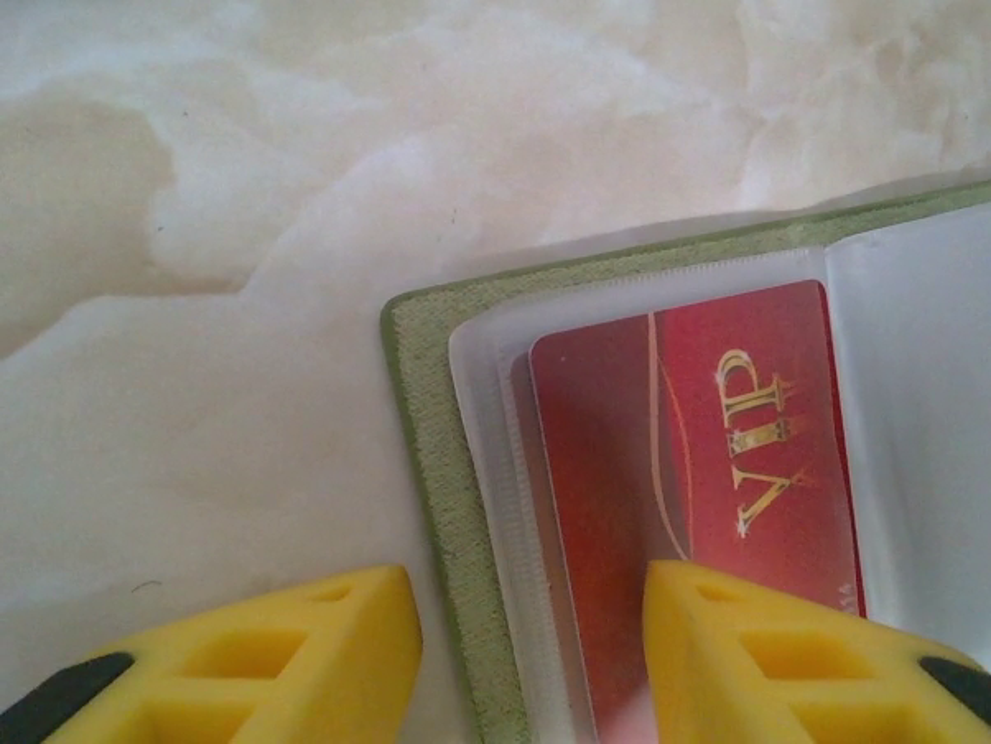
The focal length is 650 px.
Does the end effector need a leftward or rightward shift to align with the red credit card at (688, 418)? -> With the gripper as reference, the red credit card sits to the right.
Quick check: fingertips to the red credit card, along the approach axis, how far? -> Along the gripper's pointing direction, the red credit card lies ahead of the fingertips by 0.6 in.
